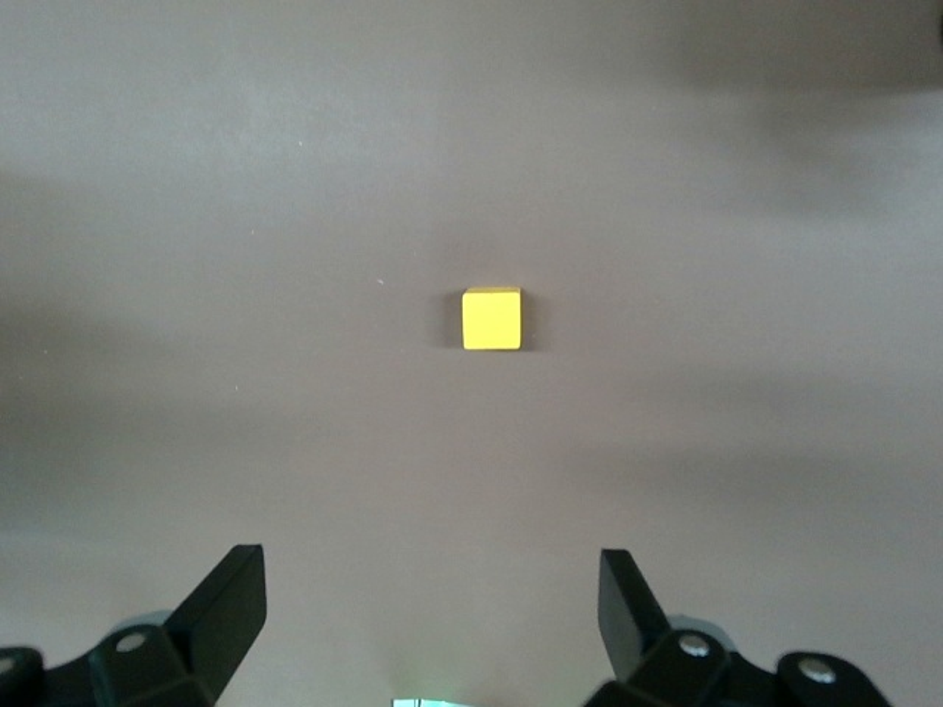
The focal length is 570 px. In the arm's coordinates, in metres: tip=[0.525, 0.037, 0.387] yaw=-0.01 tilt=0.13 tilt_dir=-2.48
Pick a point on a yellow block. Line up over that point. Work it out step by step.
Yellow block: pixel (491, 317)
Where the gripper would land: (497, 348)
Gap right in the image: about -0.006 m
Gap up in the image: about 0.027 m
Image right, in the arm's axes = (cos(yaw), sin(yaw)) = (cos(-0.01), sin(-0.01)) = (1.000, -0.010)
Image up, in the arm's axes = (-sin(yaw), cos(yaw)) = (0.010, 1.000)
Move = gap right * image right + gap up * image up = -0.006 * (1.000, -0.010) + 0.027 * (0.010, 1.000) = (-0.006, 0.027) m
New position = tip + move = (0.525, 0.037) + (-0.006, 0.027) = (0.519, 0.064) m
Length of the move = sqrt((-0.006)^2 + 0.027^2) = 0.028 m
Lined up to begin with (within 0.02 m)? 0.028 >= 0.02, so no
